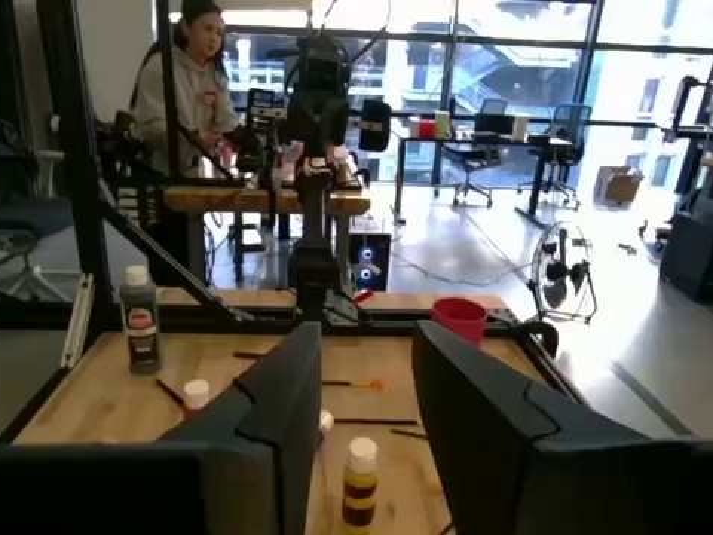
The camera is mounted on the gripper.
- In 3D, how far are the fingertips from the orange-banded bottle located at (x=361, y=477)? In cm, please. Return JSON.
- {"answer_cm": 39.0}
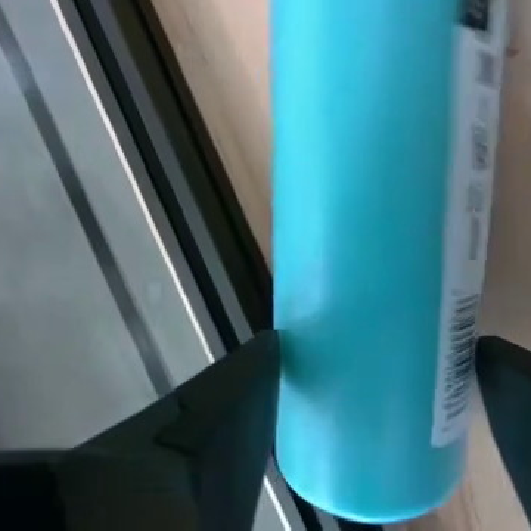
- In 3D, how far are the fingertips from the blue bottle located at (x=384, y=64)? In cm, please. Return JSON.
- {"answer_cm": 6.1}
